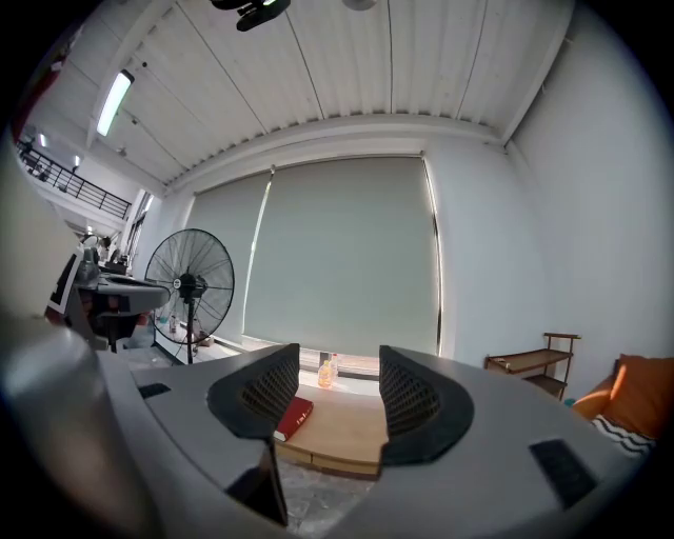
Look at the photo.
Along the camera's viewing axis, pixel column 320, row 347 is 1.21 metres out.
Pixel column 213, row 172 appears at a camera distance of 1.76 metres.
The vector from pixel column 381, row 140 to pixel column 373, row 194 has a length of 0.62 metres.
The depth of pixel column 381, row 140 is 1.34 metres.
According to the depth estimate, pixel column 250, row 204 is 1.68 metres from the camera.
